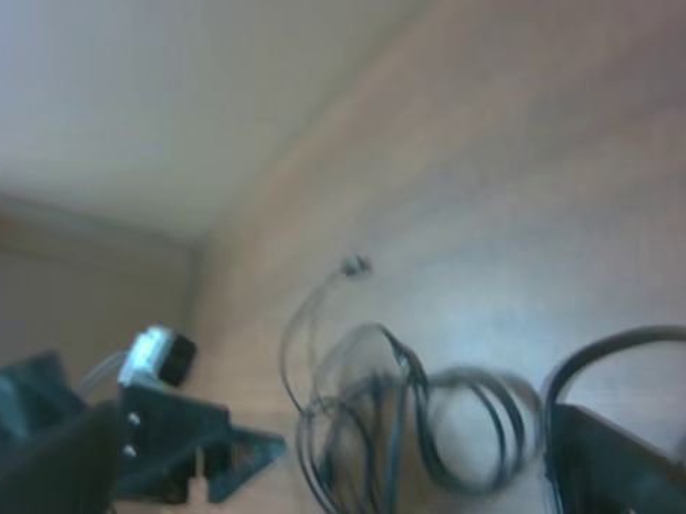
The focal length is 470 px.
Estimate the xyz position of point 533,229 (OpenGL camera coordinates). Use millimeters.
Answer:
(120, 18, -291)

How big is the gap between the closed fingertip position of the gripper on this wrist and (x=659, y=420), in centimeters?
18.6

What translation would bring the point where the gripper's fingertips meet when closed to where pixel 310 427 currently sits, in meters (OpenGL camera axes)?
(-0.031, -0.135, -0.366)

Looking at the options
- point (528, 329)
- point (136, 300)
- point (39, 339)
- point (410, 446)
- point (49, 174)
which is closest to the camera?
point (528, 329)

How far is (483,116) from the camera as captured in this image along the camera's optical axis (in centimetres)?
35.7

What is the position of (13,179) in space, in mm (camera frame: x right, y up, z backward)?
(-614, 145, -855)

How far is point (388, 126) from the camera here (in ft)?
1.569

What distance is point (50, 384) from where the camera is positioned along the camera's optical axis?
355mm

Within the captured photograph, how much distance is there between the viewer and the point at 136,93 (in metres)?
0.619

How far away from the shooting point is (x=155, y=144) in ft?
2.401

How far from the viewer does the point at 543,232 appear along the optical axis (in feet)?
0.932

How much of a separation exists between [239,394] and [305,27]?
476mm

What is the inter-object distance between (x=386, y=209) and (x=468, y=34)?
167 mm

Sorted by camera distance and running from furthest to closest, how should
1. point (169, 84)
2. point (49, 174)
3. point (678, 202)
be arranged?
1. point (49, 174)
2. point (169, 84)
3. point (678, 202)

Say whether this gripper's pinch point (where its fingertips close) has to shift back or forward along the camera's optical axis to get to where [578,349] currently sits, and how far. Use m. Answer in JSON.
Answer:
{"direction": "forward", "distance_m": 0.153}

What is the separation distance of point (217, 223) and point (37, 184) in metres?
0.340

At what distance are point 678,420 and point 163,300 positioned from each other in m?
0.988

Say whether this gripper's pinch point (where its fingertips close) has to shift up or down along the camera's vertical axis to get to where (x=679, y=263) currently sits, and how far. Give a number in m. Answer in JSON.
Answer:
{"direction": "up", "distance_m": 0.032}

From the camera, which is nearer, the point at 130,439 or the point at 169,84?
the point at 130,439

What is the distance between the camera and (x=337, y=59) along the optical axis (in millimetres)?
545

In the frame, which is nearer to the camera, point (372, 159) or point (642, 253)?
point (642, 253)

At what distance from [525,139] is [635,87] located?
7.2cm

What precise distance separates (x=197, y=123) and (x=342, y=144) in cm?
24.8

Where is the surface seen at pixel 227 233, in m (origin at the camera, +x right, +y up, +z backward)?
(-0.223, 0.046, -0.901)

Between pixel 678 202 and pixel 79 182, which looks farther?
pixel 79 182

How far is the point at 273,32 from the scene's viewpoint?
51.2cm

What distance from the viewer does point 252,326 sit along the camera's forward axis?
2.187 feet
